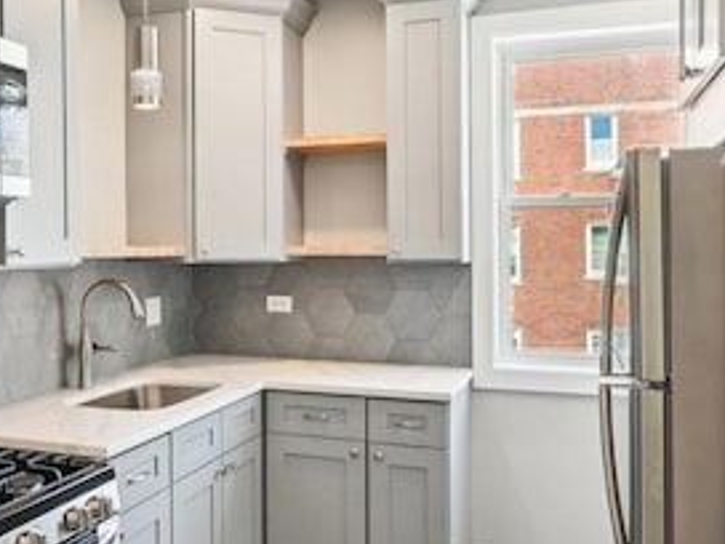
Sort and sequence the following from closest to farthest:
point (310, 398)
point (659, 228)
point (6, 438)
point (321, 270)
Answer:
point (659, 228), point (6, 438), point (310, 398), point (321, 270)

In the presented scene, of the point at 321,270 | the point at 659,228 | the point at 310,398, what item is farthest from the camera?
the point at 321,270

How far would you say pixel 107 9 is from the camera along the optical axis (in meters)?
3.27

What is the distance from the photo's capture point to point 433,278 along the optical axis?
3.75 m

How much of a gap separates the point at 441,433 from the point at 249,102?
1.59 metres

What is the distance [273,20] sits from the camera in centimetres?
354

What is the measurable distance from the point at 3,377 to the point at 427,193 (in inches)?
72.9

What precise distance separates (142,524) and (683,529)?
1441mm

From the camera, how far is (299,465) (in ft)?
10.7

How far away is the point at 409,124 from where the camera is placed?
11.6 ft

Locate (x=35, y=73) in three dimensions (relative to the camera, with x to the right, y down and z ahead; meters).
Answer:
(-0.99, -0.60, 2.36)

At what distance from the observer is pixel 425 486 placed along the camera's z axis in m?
3.15

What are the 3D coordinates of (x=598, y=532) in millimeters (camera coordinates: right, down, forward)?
(970, 1096, 3626)

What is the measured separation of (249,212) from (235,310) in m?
0.64

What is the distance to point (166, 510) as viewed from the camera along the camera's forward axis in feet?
8.24

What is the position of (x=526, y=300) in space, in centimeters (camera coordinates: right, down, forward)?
(71, 12, 378)

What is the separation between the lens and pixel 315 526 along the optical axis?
10.7 ft

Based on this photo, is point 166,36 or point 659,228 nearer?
point 659,228

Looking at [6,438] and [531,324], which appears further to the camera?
[531,324]

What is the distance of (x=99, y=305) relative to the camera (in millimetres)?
3213

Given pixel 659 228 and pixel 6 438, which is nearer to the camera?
pixel 659 228

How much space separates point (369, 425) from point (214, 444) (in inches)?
25.3

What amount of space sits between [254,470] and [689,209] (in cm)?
199
